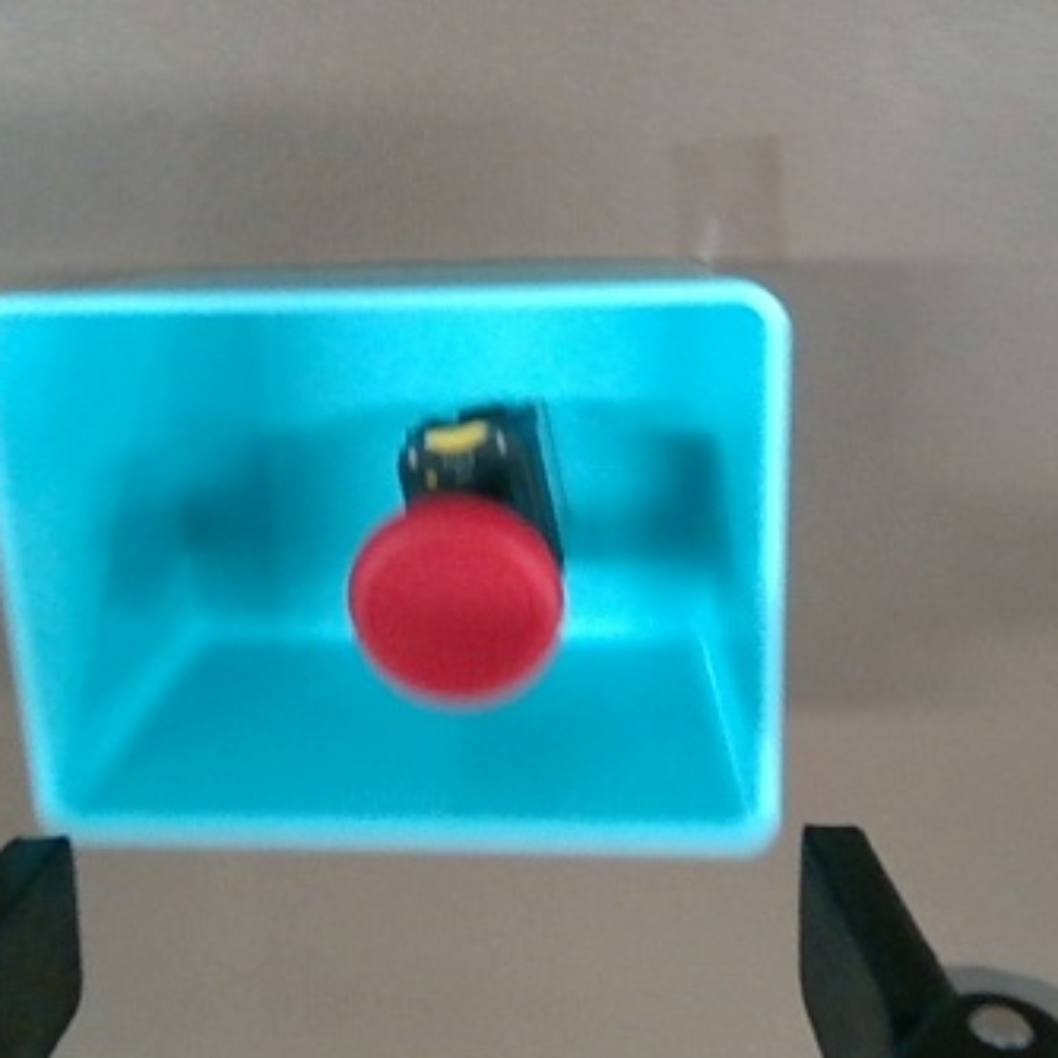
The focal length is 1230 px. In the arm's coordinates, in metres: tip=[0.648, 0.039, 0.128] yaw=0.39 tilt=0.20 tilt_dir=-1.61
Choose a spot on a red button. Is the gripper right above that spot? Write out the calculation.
Red button: pixel (454, 581)
Going straight down, the gripper lands at: (489, 670)
Gap right in the image: about -0.006 m
Gap up in the image: about 0.018 m
Image right, in the arm's axes = (cos(yaw), sin(yaw)) = (cos(0.39), sin(0.39)) = (0.925, 0.380)
Image up, in the arm's axes = (-sin(yaw), cos(yaw)) = (-0.380, 0.925)
Move = gap right * image right + gap up * image up = -0.006 * (0.925, 0.380) + 0.018 * (-0.380, 0.925) = (-0.012, 0.014) m
Target = tip + move = (0.648, 0.039) + (-0.012, 0.014) = (0.636, 0.053) m
Length of the move = sqrt((-0.012)^2 + 0.014^2) = 0.018 m
Lined up (within 0.02 m)? 0.018 < 0.02, so yes
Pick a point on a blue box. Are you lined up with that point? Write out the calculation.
Blue box: pixel (185, 445)
Going straight down, the gripper lands at: (489, 670)
Gap right in the image: about -0.079 m
Gap up in the image: about 0.017 m
Image right, in the arm's axes = (cos(yaw), sin(yaw)) = (cos(0.39), sin(0.39)) = (0.925, 0.380)
Image up, in the arm's axes = (-sin(yaw), cos(yaw)) = (-0.380, 0.925)
Move = gap right * image right + gap up * image up = -0.079 * (0.925, 0.380) + 0.017 * (-0.380, 0.925) = (-0.080, -0.014) m
Target = tip + move = (0.648, 0.039) + (-0.080, -0.014) = (0.568, 0.025) m
Length of the move = sqrt((-0.080)^2 + (-0.014)^2) = 0.081 m
Lined up (within 0.02 m)? 0.081 >= 0.02, so no
